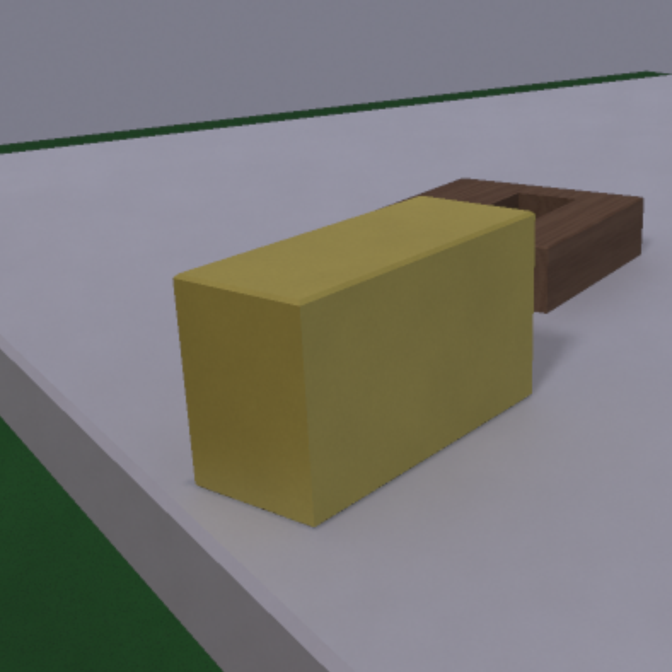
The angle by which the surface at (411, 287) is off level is 90°.
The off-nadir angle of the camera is 71°.
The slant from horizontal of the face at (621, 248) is 90°.
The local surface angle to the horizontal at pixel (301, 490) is 90°.
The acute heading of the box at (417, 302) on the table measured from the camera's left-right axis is 50°.
